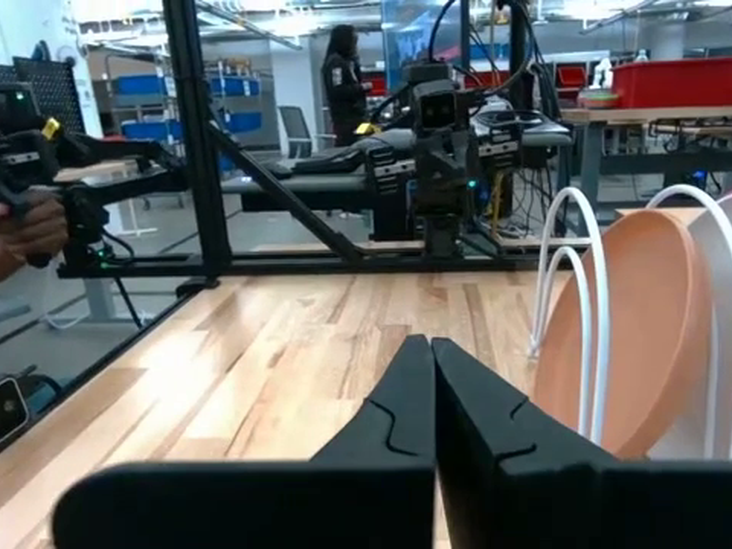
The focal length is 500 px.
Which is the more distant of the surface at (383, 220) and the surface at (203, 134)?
The surface at (383, 220).
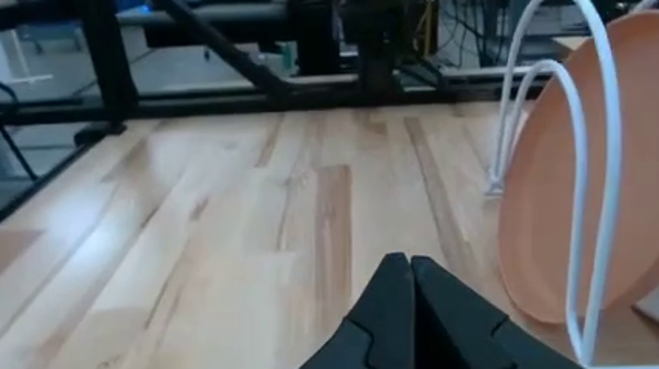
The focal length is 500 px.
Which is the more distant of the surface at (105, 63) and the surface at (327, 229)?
The surface at (105, 63).
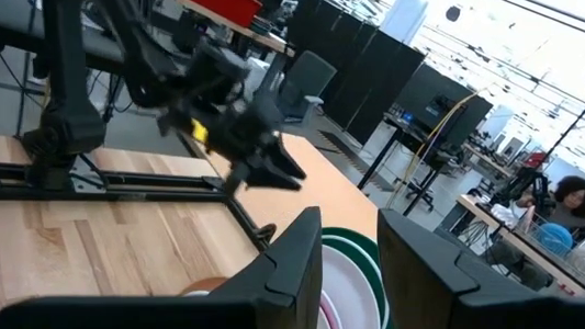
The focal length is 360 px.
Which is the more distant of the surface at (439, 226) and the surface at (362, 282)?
The surface at (439, 226).
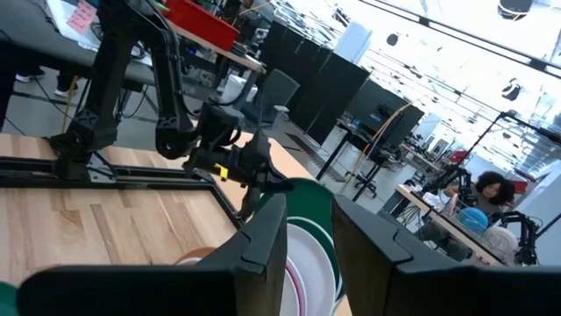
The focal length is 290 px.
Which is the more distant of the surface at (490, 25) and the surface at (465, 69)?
The surface at (465, 69).
